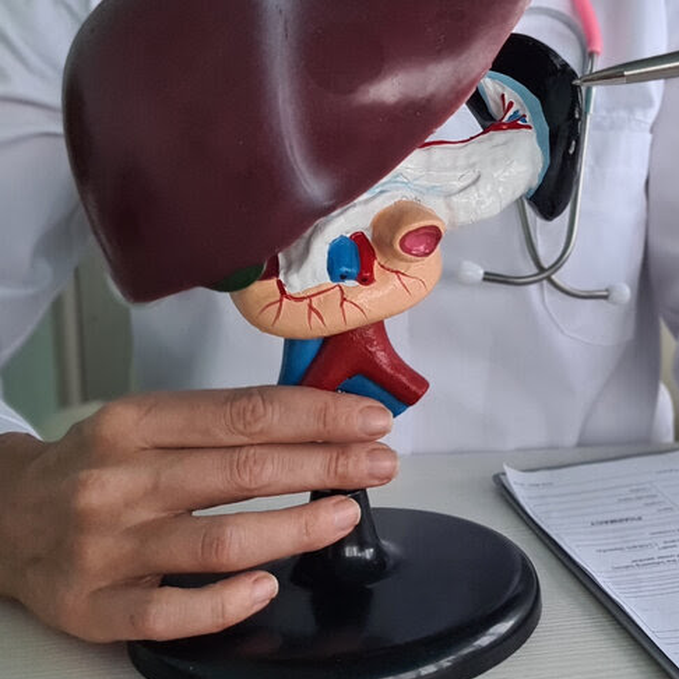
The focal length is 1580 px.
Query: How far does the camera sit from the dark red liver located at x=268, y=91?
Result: 51.0 centimeters
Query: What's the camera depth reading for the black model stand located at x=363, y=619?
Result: 56.2 centimeters
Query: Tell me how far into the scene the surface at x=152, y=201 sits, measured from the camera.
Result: 52.2 centimeters
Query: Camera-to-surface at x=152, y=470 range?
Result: 56.3 centimeters
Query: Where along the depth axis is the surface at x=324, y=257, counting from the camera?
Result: 55.0 centimeters
